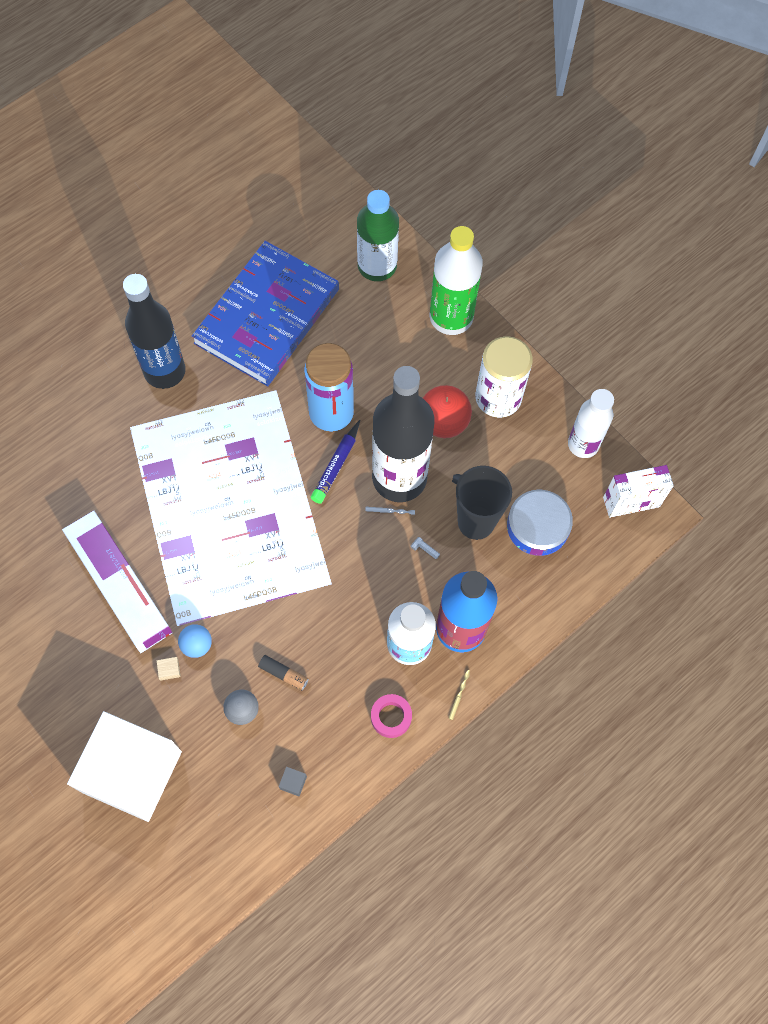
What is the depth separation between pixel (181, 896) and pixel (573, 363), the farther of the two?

~1.08 metres

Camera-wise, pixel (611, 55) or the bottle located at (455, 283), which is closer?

The bottle located at (455, 283)

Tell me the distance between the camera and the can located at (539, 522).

~1.59 metres

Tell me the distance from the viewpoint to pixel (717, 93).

~2.79 metres

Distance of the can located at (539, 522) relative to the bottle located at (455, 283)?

~0.34 metres

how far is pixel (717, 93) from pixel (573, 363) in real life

~0.80 metres

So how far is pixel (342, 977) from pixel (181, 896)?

~0.76 metres

